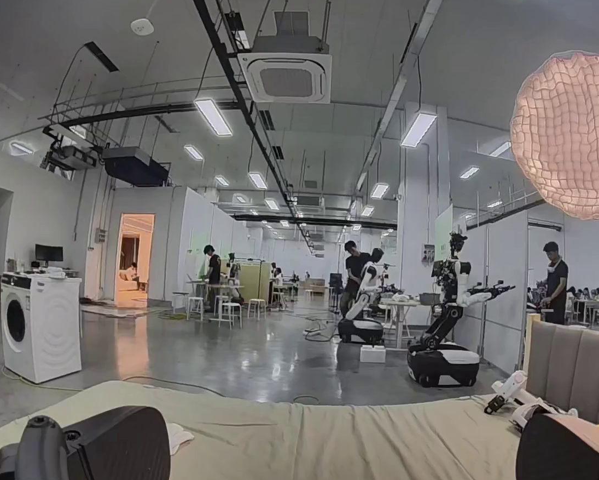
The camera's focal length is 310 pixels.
Question: Is it pixel (173, 304) or pixel (544, 25) that's closer to the camera?
Answer: pixel (544, 25)

Question: Report the depth value at pixel (453, 75). [m]
Answer: approx. 5.18 metres

Question: which one is more distant pixel (83, 176) or pixel (332, 389)
Answer: pixel (83, 176)

Question: What's farther from the viewpoint: pixel (276, 199) or pixel (412, 416)?
Answer: pixel (276, 199)

Question: Compute the norm of the vector from pixel (453, 75) to pixel (544, 25). [m]
Answer: approx. 2.22 metres

Question: For the log: distance between pixel (412, 416) and pixel (83, 176) in m?
Answer: approx. 8.49 metres

